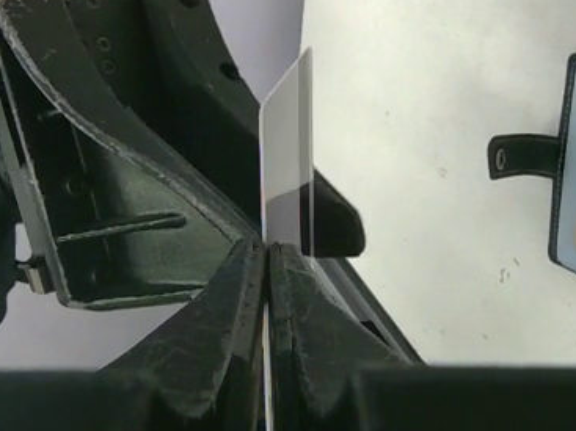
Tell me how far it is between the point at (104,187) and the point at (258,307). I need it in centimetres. 12.7 cm
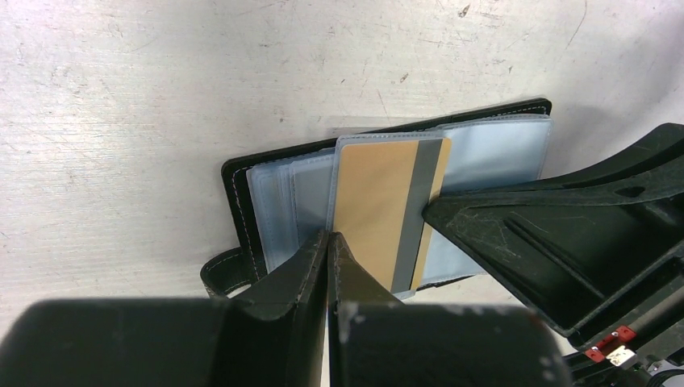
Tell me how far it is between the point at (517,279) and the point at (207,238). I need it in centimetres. 13.9 cm
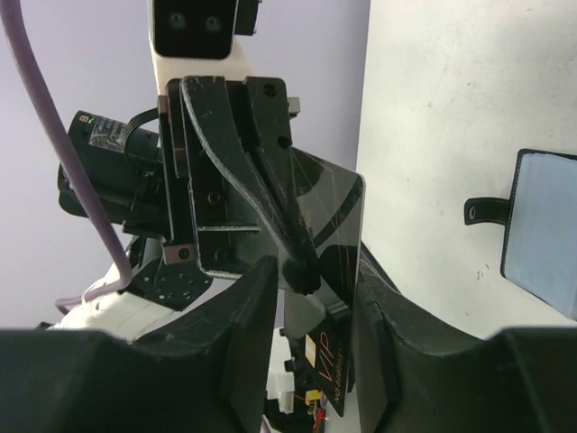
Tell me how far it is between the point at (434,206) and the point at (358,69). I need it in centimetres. 34.9 cm
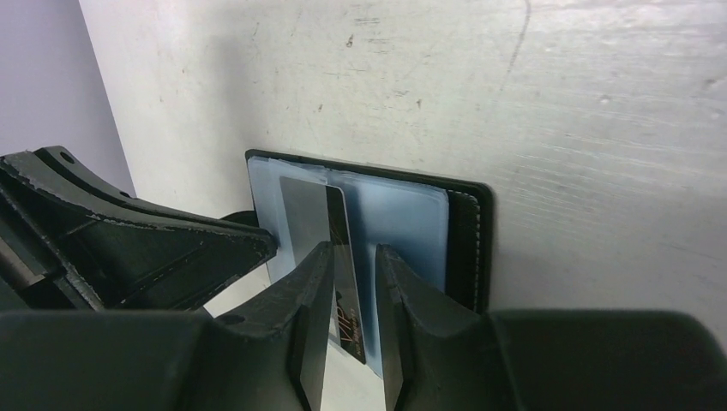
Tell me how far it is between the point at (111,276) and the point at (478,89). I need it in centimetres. 18.0 cm
